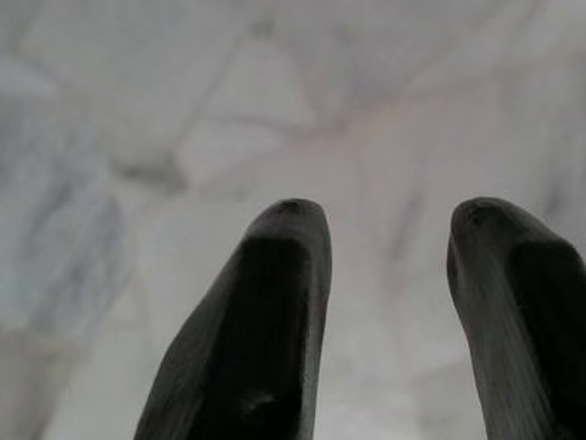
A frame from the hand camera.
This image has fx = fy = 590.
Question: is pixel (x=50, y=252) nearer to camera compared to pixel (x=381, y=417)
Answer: No.

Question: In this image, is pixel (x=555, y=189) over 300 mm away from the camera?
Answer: Yes.

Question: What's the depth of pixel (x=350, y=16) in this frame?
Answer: About 775 mm.

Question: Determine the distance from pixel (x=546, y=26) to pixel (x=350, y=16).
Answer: About 259 mm.

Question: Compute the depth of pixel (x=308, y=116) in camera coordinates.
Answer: About 778 mm.

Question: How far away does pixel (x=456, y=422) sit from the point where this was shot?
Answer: About 677 mm.

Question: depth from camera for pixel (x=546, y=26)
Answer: About 692 mm.

